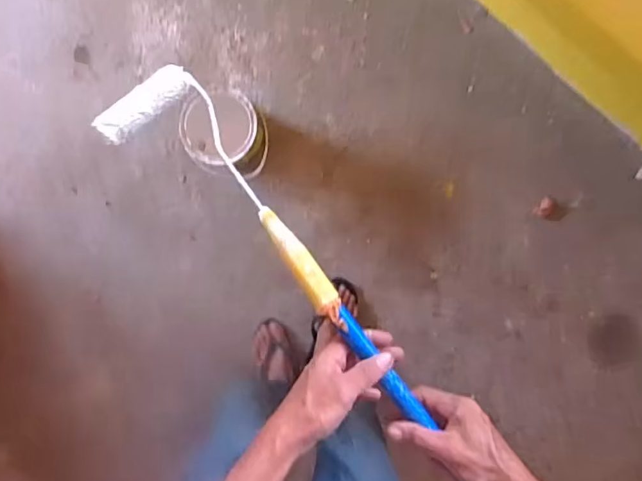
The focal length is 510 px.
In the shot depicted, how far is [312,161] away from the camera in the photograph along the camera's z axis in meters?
1.216

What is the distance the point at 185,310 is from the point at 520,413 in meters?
0.865

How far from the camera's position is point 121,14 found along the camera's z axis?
1.167 meters

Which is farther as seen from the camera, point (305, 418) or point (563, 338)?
point (563, 338)

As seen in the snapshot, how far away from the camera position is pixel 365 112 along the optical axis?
3.999 feet

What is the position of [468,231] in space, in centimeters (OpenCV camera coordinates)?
(34.1, -2.4, 123.7)

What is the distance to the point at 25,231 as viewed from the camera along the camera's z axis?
4.055ft

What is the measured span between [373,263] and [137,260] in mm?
603

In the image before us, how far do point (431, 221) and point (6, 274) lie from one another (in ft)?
3.599

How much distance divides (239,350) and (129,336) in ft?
0.965

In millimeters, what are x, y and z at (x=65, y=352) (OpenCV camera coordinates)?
(-671, 295, 1275)

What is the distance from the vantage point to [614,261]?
127.5cm

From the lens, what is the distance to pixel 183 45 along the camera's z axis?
1.187m

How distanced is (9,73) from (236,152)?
0.683m

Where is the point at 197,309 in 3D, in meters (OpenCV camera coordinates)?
(-0.320, 0.177, 1.282)

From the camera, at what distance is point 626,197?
127.6cm

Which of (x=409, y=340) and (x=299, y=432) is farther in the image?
(x=409, y=340)

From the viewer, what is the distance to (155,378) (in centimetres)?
128.4

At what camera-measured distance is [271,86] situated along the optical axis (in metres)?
1.218

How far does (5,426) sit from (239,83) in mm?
1075

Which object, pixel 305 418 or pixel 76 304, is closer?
pixel 305 418
